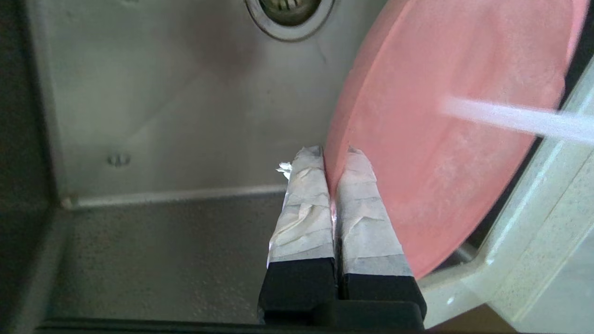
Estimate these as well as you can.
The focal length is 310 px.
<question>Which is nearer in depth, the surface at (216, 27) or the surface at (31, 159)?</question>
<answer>surface at (31, 159)</answer>
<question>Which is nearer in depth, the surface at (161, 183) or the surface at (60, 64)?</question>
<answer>surface at (60, 64)</answer>
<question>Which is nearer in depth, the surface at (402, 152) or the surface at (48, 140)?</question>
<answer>surface at (402, 152)</answer>
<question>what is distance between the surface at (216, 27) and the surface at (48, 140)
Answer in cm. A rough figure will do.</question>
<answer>21</answer>
